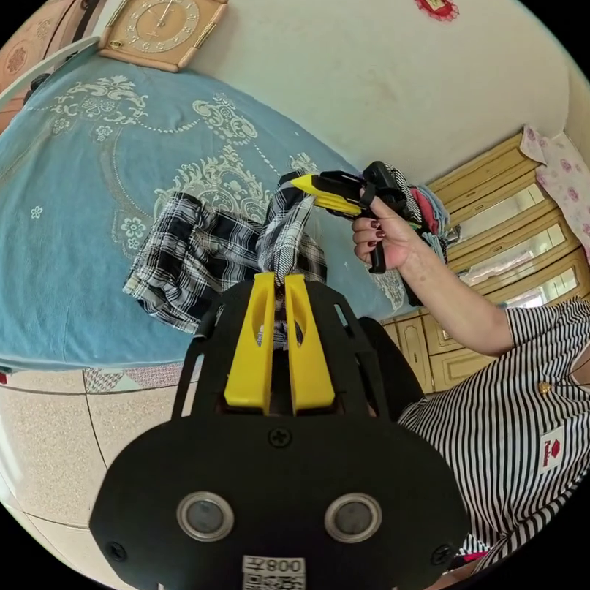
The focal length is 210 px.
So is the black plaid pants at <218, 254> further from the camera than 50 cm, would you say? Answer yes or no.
No

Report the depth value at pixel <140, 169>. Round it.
Measured from the camera, pixel <140, 169> is 31 cm away.

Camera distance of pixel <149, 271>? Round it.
Along the camera's viewing axis, pixel <149, 271> is 25 cm out.

